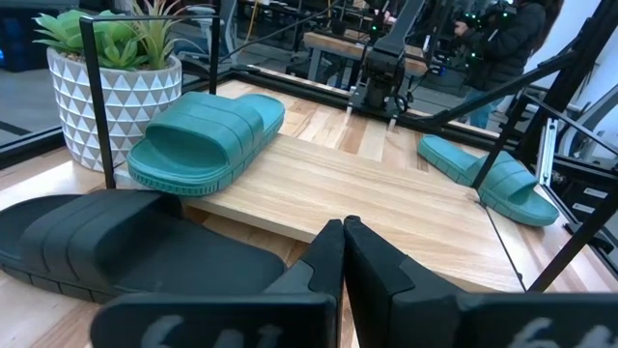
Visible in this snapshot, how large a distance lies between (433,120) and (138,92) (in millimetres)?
630

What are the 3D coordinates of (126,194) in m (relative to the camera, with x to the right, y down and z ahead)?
(-0.154, 0.014, 0.259)

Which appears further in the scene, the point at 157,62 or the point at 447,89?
the point at 447,89

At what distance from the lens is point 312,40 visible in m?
1.845

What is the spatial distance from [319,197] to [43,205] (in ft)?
0.813

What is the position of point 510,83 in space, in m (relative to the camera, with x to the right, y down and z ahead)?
(0.427, -0.203, 0.666)

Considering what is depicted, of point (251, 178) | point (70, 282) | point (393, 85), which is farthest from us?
point (393, 85)

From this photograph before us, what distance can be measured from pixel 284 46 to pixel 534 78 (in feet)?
10.900

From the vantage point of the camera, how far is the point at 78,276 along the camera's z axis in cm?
21.8

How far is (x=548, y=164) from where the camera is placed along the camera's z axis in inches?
25.24

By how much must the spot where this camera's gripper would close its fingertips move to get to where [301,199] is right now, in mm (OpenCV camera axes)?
(-21, 4, 222)

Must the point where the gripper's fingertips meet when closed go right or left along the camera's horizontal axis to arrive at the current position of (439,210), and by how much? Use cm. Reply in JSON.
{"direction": "right", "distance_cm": 14.3}

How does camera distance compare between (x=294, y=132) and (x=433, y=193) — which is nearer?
(x=433, y=193)

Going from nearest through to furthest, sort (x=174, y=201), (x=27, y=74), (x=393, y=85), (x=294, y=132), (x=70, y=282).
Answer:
(x=70, y=282), (x=174, y=201), (x=294, y=132), (x=393, y=85), (x=27, y=74)

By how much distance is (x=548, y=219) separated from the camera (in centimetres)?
45.4

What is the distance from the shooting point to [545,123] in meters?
0.681

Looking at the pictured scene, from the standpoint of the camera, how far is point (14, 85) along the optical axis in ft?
7.624

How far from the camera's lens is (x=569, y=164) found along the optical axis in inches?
27.23

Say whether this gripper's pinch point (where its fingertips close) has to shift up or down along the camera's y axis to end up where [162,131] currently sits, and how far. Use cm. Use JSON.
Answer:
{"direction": "up", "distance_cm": 6.6}

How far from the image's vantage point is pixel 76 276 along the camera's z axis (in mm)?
218

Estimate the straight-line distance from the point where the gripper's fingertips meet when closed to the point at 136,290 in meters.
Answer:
0.189

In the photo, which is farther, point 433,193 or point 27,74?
point 27,74

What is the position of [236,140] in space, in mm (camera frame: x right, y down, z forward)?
(-75, -37, 310)

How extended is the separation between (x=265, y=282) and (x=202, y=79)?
0.571 metres

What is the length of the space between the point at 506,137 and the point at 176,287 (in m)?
0.413

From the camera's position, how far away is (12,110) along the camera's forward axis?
2.025 meters

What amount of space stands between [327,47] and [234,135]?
1.713 m
